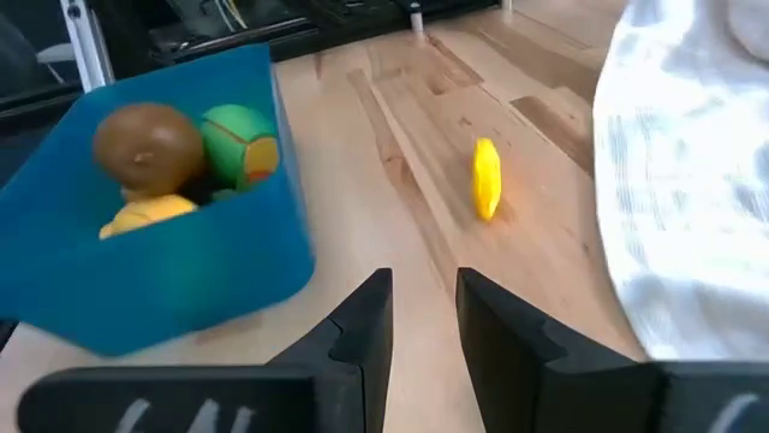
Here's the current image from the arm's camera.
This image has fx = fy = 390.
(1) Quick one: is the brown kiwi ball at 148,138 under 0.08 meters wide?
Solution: yes
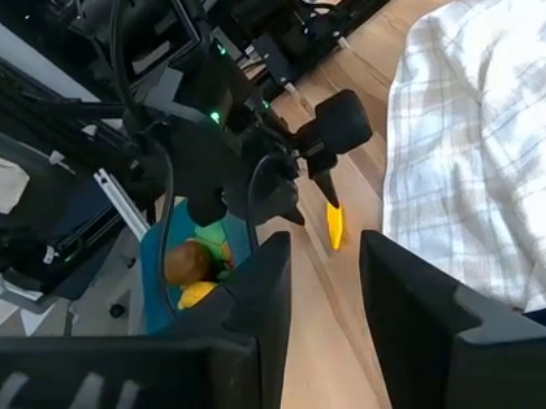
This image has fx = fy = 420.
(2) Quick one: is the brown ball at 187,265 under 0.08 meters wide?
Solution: yes
